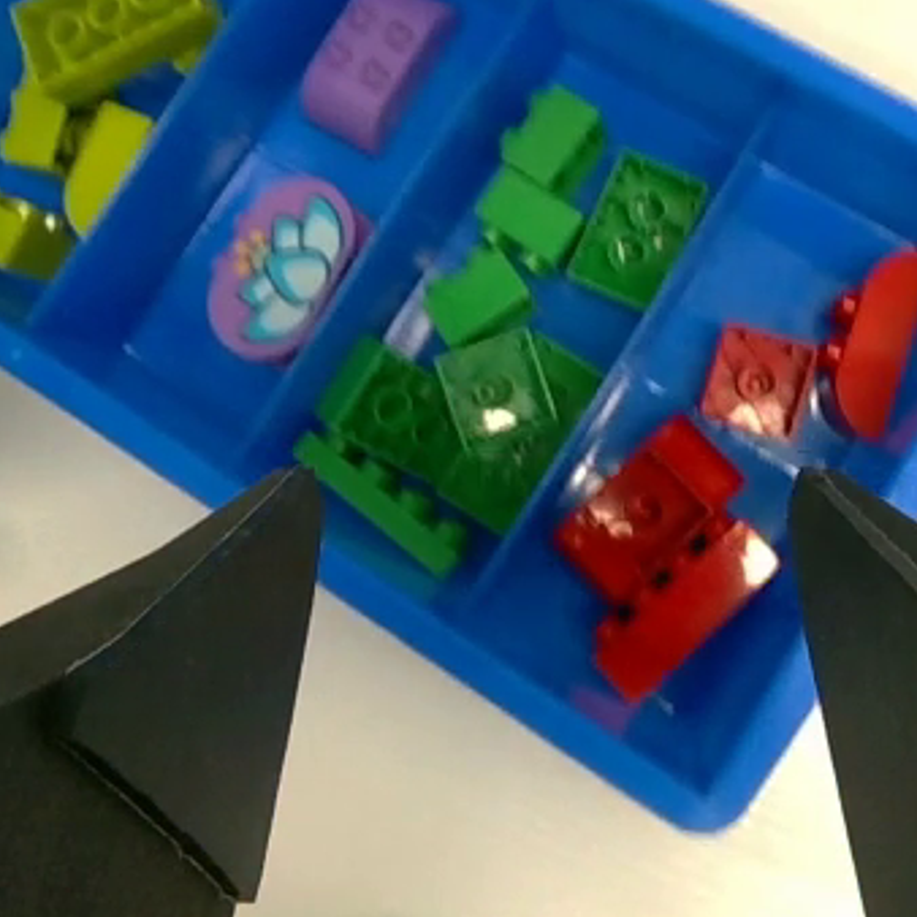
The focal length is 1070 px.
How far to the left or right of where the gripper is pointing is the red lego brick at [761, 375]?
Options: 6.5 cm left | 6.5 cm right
6.5 cm right
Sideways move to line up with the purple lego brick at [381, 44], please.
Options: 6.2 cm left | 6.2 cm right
6.2 cm left
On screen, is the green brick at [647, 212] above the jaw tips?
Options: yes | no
yes
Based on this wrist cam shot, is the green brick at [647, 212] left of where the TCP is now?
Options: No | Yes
No
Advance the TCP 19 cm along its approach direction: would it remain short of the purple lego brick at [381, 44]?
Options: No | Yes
Yes
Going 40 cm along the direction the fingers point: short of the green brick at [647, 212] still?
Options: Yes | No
No
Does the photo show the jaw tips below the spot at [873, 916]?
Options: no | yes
no
